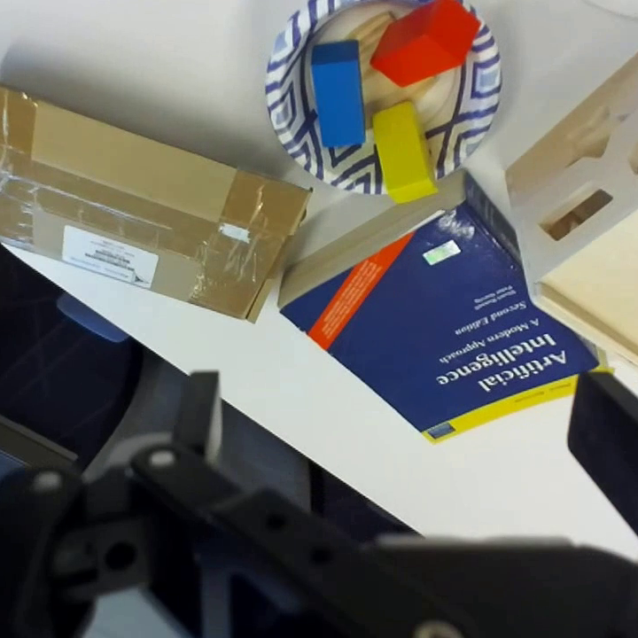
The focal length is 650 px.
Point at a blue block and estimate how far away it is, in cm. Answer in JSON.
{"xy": [334, 63], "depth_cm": 40.2}
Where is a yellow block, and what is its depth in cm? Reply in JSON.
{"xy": [401, 144], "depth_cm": 43.4}
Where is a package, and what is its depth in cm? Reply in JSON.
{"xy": [78, 191], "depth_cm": 47.5}
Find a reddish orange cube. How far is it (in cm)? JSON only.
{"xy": [429, 38], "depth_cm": 36.1}
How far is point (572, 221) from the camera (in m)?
0.396
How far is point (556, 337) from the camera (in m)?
0.542
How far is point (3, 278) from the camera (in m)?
1.814
